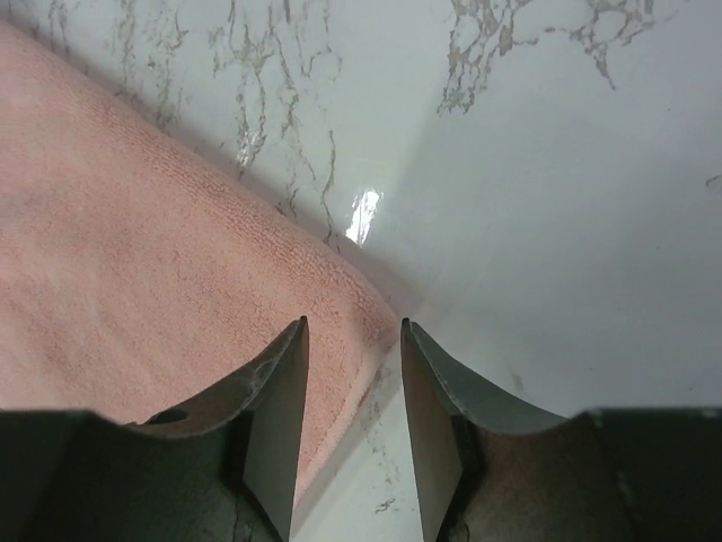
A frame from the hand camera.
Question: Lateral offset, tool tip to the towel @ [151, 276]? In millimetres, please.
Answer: 103 to the left

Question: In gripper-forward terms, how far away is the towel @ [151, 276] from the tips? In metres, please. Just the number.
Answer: 0.06

